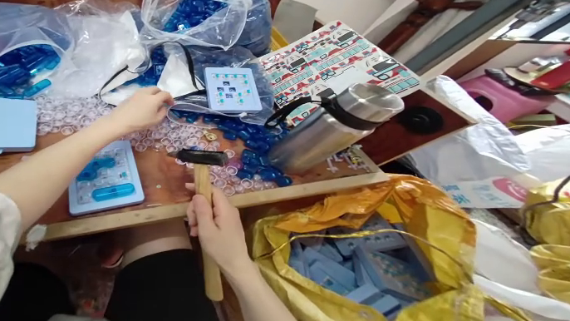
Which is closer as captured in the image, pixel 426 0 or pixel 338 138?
pixel 338 138

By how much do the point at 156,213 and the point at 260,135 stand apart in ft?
0.86

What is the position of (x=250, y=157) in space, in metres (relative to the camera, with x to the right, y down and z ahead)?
(-0.058, -0.004, 0.502)

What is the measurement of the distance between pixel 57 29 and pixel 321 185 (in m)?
0.60

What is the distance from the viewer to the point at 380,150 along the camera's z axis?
24.10 inches

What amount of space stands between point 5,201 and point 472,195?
1626 millimetres

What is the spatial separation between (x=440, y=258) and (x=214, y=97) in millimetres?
487

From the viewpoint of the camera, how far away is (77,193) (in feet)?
1.03

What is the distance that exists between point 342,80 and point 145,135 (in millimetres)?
382

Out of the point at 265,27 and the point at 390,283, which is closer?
the point at 265,27

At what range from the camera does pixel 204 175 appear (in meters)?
0.34

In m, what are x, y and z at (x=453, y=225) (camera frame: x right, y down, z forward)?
(0.251, 0.124, 0.636)

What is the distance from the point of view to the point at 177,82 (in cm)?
46.9

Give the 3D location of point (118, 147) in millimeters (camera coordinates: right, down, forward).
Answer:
(-253, -14, 376)

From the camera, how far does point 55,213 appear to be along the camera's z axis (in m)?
0.30

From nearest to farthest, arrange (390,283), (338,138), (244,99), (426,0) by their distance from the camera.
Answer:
(338,138), (244,99), (390,283), (426,0)

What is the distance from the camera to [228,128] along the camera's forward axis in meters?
0.52

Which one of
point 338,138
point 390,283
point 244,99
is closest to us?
point 338,138

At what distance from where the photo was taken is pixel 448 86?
1318 mm

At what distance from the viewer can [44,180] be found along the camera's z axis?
0.21 m

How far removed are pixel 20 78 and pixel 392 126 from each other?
697mm

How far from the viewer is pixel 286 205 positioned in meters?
0.59

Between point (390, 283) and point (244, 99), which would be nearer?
point (244, 99)
